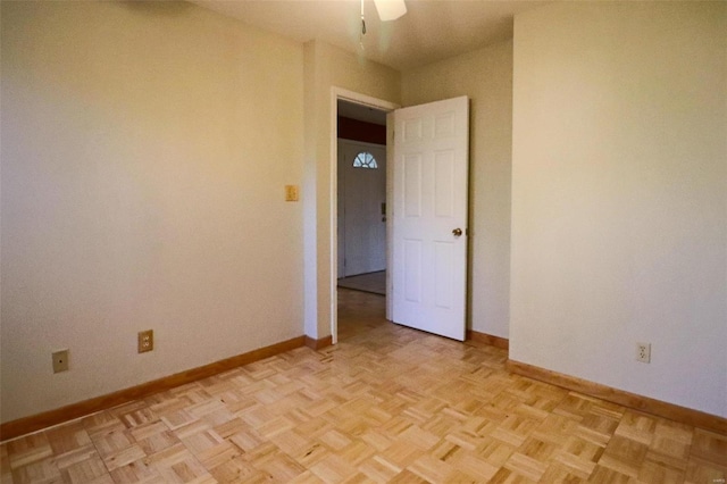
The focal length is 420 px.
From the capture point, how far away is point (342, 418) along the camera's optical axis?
219 centimetres

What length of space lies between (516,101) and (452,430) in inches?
78.6

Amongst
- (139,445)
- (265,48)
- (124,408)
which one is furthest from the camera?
(265,48)

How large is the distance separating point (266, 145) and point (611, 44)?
219cm

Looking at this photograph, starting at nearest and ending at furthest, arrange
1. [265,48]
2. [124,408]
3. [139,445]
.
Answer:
[139,445] → [124,408] → [265,48]

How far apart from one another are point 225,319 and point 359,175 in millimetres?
3861

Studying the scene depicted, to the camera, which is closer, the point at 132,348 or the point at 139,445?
the point at 139,445

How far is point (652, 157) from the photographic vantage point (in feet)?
7.13

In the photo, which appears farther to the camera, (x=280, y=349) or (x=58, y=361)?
(x=280, y=349)

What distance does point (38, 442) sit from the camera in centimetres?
195

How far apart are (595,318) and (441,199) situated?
1458 mm

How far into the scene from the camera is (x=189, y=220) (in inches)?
101

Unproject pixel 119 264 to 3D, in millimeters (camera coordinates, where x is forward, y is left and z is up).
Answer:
(2295, 1340, -122)

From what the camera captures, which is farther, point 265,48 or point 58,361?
point 265,48

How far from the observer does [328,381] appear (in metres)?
2.65

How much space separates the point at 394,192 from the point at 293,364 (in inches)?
67.7

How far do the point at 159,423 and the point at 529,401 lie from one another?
6.57ft

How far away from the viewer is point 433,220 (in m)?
3.48

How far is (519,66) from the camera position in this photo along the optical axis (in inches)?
104

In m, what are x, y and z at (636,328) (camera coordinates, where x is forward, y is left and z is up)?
(2.27, -1.48, -0.47)

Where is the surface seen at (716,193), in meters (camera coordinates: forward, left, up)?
(2.01, -1.70, 0.23)

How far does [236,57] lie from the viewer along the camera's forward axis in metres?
2.76

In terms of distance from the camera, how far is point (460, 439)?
1987mm
